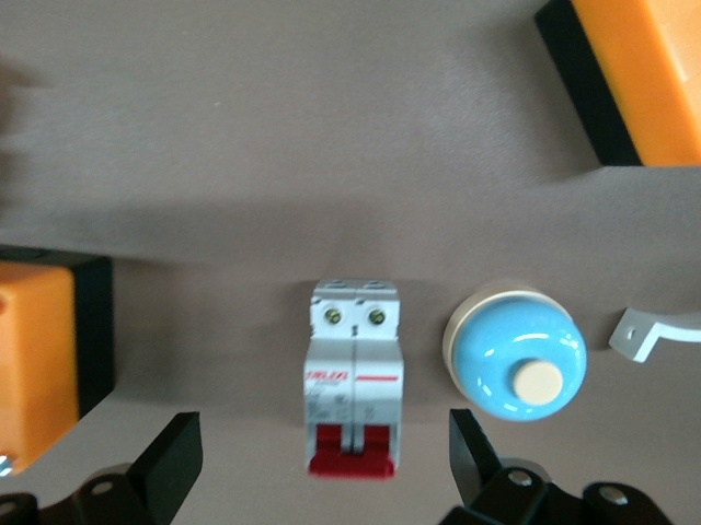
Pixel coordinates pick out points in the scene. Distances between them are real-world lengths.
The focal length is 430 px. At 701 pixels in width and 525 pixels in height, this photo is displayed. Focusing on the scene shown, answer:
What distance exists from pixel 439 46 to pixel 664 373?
201 millimetres

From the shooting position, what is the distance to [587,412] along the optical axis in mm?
226

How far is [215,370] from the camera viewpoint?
0.741 ft

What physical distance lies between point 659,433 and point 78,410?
11.73 inches

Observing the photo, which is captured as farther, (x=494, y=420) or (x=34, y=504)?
(x=494, y=420)

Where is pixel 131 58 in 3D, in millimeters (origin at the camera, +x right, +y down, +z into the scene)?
(-102, -95, 194)

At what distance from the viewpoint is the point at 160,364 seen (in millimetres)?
226

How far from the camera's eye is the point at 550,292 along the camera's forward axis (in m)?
0.212

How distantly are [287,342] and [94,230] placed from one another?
0.112m

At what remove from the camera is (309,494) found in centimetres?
24.1

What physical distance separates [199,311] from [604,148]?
207 millimetres

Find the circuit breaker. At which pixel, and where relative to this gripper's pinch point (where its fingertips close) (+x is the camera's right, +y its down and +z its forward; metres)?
[353, 377], offset (0.011, -0.018, -0.010)

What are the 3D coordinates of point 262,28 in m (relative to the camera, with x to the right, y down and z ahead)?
(-0.041, -0.106, 0.190)

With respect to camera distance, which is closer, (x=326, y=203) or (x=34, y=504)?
(x=34, y=504)

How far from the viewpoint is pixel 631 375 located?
22.1cm

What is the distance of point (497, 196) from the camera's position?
202mm

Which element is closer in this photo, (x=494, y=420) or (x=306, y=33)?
(x=306, y=33)

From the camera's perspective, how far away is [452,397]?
0.226m
